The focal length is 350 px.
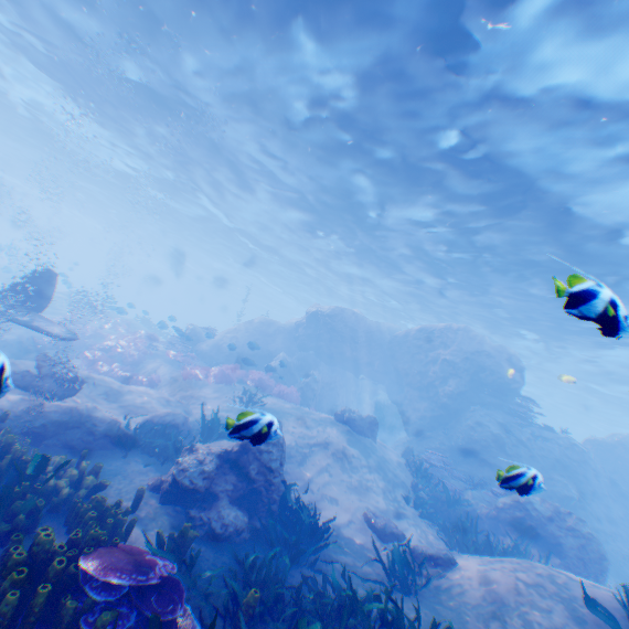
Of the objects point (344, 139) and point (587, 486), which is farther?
point (587, 486)

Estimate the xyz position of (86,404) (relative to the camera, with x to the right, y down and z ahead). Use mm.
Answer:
(-5415, 2142, 8406)

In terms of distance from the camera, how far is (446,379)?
20225 mm

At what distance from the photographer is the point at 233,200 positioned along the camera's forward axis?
24.4 m

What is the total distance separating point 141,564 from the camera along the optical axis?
13.6 ft

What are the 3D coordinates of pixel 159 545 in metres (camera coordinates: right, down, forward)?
(-2.29, 3.42, 5.23)

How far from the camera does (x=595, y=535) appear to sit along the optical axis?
450 inches

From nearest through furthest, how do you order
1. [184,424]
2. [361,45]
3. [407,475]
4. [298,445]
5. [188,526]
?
[188,526] < [361,45] < [184,424] < [298,445] < [407,475]

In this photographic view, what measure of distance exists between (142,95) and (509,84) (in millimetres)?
15706

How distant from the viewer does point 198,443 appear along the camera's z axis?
7.94 m

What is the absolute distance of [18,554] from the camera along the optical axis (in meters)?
3.73

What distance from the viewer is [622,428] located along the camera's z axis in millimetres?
45494

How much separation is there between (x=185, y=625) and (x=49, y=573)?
166 cm

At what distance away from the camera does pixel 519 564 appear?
7.71 metres

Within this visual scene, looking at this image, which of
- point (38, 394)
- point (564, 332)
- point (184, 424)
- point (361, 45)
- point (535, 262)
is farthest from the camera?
point (564, 332)

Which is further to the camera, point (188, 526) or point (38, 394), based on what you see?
point (38, 394)

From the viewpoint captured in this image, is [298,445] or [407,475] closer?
[298,445]

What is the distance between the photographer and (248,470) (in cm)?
804

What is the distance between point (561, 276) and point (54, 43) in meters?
25.7

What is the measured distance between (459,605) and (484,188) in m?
13.1

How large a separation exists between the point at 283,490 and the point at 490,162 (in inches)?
486

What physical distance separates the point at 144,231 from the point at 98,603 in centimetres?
4763

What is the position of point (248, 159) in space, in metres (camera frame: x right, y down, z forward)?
(-3.43, -8.08, 18.44)
